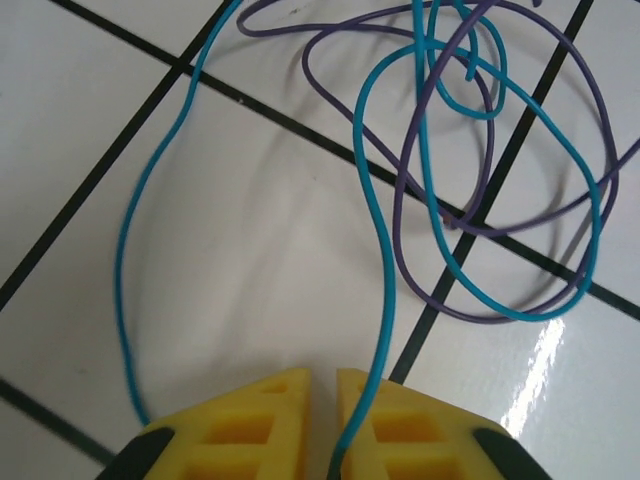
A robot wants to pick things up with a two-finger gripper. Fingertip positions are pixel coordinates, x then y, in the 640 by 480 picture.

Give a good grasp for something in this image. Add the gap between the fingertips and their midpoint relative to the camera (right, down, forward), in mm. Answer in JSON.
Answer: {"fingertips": [[307, 186], [402, 182]], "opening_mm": 25, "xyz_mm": [10, -15, 105]}

